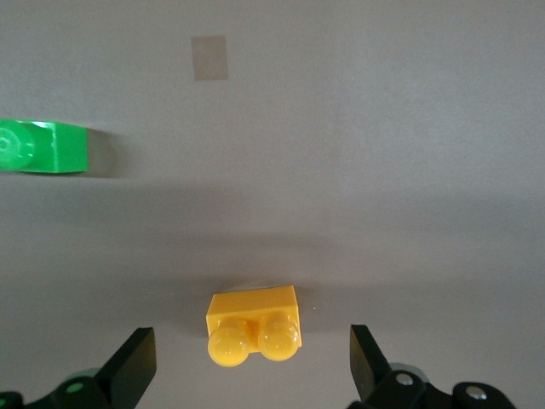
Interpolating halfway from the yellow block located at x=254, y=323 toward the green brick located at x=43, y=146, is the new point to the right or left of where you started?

left

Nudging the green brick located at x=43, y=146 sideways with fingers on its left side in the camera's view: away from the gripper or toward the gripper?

toward the gripper

